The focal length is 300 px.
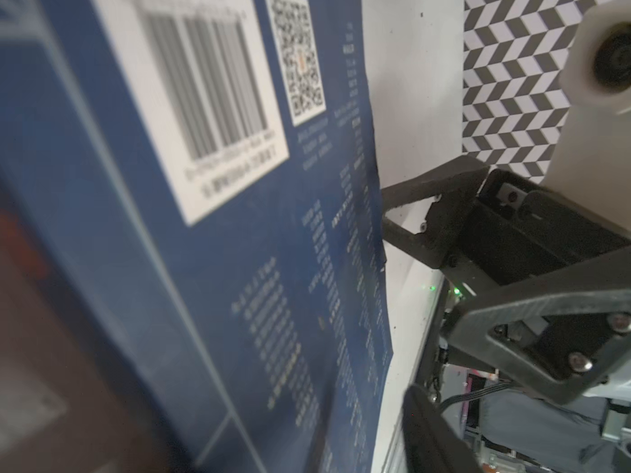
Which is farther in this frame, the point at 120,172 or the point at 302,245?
the point at 302,245

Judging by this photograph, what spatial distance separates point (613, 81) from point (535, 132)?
524 mm

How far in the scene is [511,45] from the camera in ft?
1.66

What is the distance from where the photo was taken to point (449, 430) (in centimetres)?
7.5

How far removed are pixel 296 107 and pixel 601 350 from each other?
14.0cm

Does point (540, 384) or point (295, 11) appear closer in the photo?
point (295, 11)

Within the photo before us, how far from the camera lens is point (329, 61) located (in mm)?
87

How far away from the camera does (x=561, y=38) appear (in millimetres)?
482

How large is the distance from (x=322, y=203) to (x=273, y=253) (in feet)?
0.08

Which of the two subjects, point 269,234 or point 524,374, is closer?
point 269,234

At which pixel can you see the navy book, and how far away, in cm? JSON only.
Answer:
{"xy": [222, 243], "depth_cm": 5.7}

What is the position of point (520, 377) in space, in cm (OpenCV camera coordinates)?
(8.6, 5.6, 13.3)

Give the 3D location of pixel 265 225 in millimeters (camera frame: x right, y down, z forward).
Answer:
(-11, -2, 68)

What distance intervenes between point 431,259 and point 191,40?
0.19 m

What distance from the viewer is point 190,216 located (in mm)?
51

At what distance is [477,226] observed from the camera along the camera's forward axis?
0.19 metres

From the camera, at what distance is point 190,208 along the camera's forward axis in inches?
2.02

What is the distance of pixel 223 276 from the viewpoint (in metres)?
0.06
